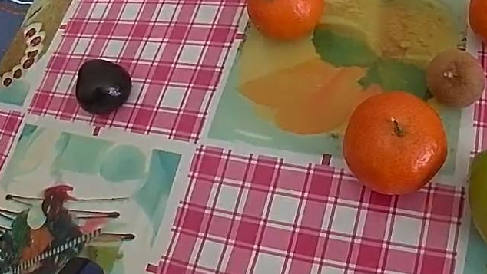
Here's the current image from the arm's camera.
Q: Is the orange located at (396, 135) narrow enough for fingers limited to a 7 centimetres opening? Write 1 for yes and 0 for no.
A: 1
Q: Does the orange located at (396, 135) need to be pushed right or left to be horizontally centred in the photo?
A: Left
